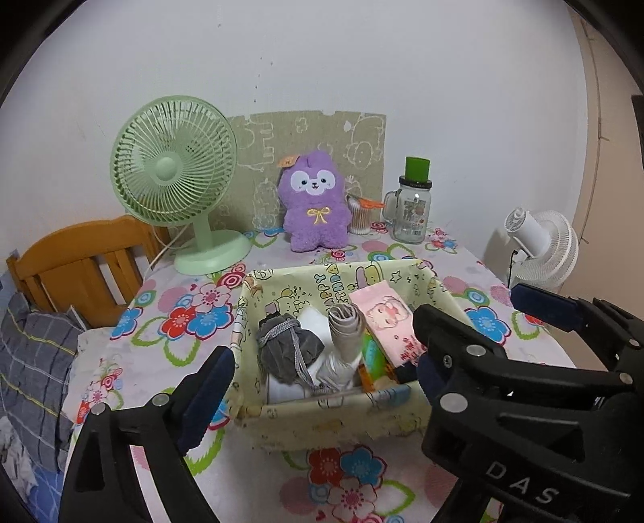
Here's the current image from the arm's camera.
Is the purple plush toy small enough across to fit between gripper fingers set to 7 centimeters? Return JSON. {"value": false}
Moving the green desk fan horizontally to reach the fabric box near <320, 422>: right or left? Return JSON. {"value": "right"}
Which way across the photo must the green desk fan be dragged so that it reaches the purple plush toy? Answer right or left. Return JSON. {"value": "right"}
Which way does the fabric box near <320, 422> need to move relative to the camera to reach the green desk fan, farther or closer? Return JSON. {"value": "farther"}
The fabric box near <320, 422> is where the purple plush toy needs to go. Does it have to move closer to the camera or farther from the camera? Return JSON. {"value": "closer"}
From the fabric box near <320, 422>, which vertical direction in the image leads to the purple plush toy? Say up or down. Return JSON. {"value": "up"}
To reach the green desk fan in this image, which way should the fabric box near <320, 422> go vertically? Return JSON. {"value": "up"}
